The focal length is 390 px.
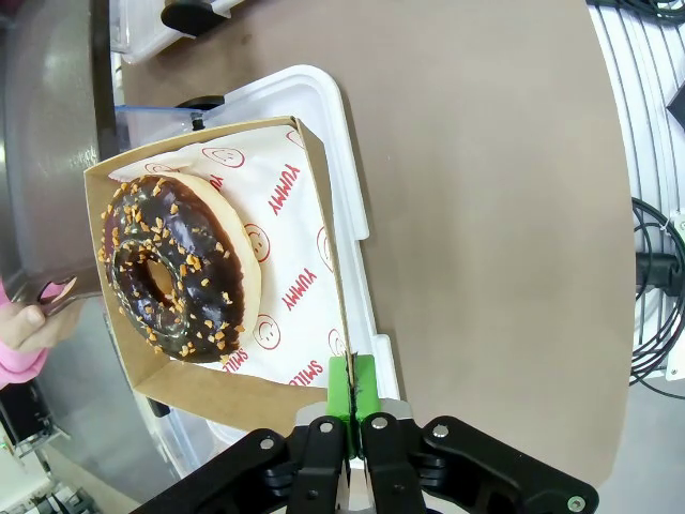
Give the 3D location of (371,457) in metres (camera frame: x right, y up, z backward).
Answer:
(0.007, -0.047, -0.085)

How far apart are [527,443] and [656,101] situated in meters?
0.45

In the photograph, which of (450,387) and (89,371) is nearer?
(450,387)

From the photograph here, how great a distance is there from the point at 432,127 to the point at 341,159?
0.292ft

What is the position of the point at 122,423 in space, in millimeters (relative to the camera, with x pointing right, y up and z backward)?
(-1601, -1174, -2350)

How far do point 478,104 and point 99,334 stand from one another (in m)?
2.60

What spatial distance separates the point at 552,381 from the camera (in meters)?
0.34

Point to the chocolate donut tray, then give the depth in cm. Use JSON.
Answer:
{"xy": [216, 389], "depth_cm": 19.5}

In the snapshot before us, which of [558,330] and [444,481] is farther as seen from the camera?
[558,330]

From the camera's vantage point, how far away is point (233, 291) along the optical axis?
5.96 inches

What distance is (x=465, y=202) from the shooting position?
1.118 ft

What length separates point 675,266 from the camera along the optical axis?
0.35 m

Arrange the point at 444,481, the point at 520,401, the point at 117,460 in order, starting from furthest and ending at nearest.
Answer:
the point at 117,460 > the point at 520,401 > the point at 444,481

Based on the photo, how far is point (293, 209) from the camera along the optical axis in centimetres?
15.8

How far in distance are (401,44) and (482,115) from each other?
10.1 cm

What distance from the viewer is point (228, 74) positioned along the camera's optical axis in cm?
40.1

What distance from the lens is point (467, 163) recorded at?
33.1cm

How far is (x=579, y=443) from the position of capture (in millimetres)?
345
